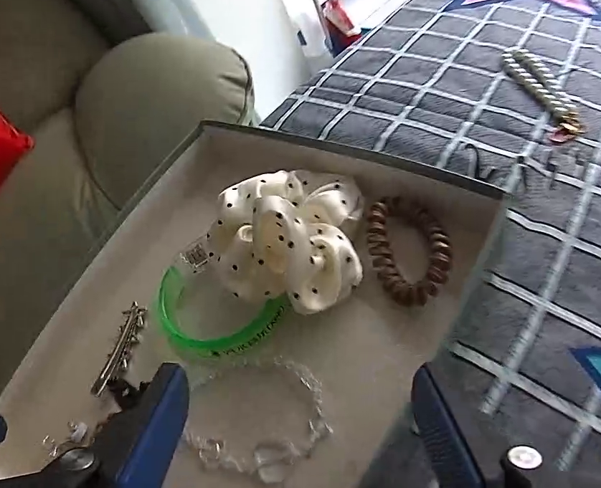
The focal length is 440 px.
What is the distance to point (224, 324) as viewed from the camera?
22.5cm

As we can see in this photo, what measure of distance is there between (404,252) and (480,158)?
0.08m

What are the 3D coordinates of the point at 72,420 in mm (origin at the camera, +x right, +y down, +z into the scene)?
(-137, 105, 224)

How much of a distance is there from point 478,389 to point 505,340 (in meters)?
0.03

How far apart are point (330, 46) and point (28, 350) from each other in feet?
3.97

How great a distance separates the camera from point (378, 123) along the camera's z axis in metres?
0.28

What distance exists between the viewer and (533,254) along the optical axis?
19.8cm

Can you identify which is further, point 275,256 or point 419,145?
point 419,145

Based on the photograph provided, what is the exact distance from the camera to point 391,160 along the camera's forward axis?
0.21m

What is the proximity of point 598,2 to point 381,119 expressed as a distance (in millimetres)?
276

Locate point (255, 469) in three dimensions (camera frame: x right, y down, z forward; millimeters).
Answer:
(-20, 101, 179)

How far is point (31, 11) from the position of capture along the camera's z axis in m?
0.77

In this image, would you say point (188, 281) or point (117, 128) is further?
point (117, 128)

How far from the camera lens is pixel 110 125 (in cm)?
54.4

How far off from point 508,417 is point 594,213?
11.8 cm

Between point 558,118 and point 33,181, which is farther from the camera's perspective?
point 33,181

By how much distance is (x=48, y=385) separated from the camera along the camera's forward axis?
0.24m

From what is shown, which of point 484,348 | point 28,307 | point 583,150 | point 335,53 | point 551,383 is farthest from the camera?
point 335,53

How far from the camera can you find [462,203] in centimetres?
19.6

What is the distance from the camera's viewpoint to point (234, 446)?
18.9cm

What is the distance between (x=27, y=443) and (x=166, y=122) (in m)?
0.39

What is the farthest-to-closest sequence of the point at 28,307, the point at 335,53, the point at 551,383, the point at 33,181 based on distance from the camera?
the point at 335,53, the point at 33,181, the point at 28,307, the point at 551,383

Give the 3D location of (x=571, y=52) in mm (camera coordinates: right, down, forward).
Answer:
(211, -151, 273)
